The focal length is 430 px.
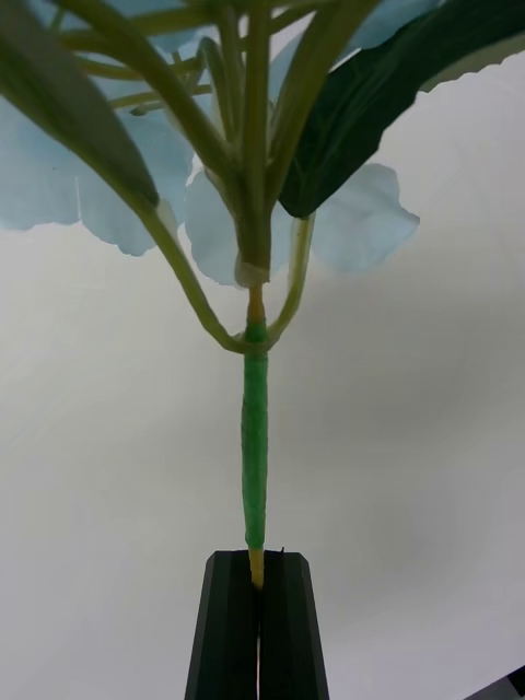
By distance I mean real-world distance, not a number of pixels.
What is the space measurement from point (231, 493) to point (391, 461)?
10.9cm

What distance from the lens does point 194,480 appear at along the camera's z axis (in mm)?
280

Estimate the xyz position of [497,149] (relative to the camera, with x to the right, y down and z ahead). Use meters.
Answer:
(0.156, -0.133, 0.280)

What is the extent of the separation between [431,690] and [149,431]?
0.896ft

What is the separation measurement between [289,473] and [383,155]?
0.22m

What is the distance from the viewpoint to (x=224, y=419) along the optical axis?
27.9cm

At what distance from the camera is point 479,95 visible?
277mm

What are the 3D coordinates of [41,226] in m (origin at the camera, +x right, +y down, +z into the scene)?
(-0.135, -0.076, 0.263)

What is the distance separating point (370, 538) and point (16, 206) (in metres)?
0.31

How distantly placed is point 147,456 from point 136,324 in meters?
0.09

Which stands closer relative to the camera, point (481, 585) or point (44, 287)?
point (44, 287)

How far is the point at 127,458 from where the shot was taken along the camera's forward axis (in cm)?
27.6

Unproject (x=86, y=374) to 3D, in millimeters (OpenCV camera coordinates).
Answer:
(-109, 16, 271)

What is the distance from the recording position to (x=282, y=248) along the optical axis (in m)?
0.27

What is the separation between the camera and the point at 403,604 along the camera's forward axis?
29.7 cm

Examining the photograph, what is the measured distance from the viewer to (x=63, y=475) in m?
0.27

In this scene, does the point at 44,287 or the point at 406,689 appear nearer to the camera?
the point at 44,287

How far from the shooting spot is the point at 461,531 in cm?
29.6

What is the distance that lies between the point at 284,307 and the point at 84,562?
8.34 inches

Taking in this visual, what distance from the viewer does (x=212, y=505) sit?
0.28 m
